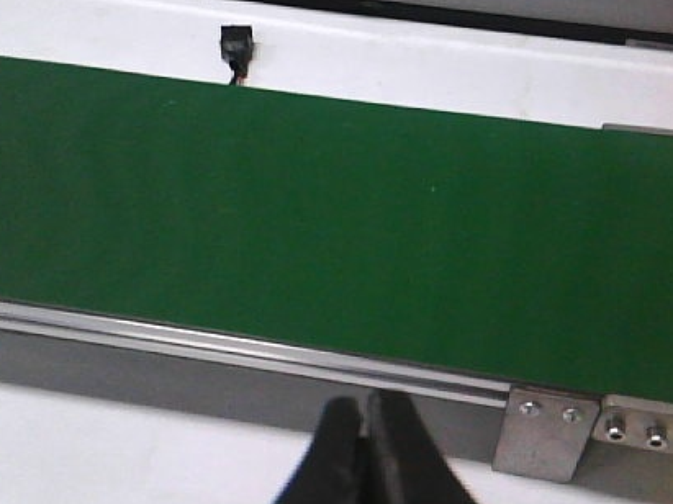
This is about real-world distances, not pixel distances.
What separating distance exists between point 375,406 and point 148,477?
0.267 m

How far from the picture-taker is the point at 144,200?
36.3cm

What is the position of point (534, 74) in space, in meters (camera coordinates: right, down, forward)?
(0.129, -0.116, 0.521)

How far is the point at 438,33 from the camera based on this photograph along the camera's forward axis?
1.810ft

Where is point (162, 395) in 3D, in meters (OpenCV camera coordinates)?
(-0.080, 0.066, 0.376)

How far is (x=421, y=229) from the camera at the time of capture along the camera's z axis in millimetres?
348

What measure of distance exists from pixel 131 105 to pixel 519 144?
0.192 meters

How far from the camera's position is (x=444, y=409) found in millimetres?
322

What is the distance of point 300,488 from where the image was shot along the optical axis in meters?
0.088

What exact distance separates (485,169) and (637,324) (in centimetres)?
10.0

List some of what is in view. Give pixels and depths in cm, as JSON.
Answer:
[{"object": "small black sensor", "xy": [233, 43], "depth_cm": 52.9}]

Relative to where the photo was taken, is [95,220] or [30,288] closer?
[30,288]

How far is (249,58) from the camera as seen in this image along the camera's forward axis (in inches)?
21.11

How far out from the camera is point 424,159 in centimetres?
37.6

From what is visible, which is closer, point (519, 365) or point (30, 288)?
point (519, 365)

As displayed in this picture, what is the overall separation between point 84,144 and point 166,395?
124mm

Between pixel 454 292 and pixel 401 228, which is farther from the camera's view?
pixel 401 228

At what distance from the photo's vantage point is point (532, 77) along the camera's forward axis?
1.701ft
